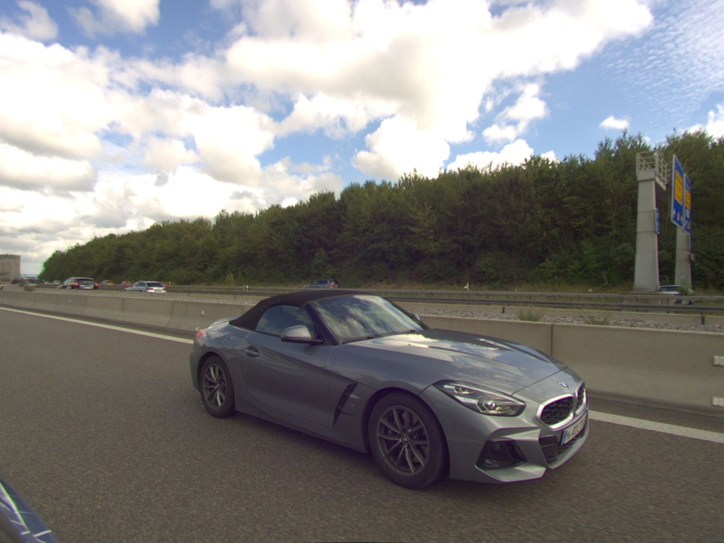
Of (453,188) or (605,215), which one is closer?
(605,215)

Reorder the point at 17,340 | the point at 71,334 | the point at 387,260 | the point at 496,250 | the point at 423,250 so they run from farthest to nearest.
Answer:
the point at 387,260
the point at 423,250
the point at 496,250
the point at 71,334
the point at 17,340

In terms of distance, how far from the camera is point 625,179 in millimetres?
43886

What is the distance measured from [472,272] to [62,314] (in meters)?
42.5

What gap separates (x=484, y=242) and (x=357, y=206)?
2140cm

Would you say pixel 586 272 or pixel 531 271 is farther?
pixel 531 271

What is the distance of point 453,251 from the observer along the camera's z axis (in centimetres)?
5545

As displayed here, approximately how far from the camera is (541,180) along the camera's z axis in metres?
50.7

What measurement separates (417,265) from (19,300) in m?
42.2

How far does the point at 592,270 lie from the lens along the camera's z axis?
4377 cm

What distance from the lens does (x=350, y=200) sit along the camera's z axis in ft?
242

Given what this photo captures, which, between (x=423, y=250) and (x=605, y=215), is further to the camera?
(x=423, y=250)

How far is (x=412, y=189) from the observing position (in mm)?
60236

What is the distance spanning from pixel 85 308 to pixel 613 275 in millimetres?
42305

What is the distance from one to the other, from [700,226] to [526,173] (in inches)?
691

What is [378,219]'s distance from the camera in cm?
6397

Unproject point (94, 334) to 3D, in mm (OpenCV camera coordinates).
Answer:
(-6972, 1587, 11834)

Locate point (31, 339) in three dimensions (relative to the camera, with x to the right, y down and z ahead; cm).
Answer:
(-792, 159, 1088)

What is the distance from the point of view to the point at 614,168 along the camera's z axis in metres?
45.0

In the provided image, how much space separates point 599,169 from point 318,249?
140 feet

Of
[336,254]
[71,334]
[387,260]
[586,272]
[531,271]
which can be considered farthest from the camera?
[336,254]

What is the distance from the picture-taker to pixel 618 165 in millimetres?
44860

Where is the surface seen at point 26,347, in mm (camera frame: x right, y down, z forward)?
(-7062, 1564, 9560)
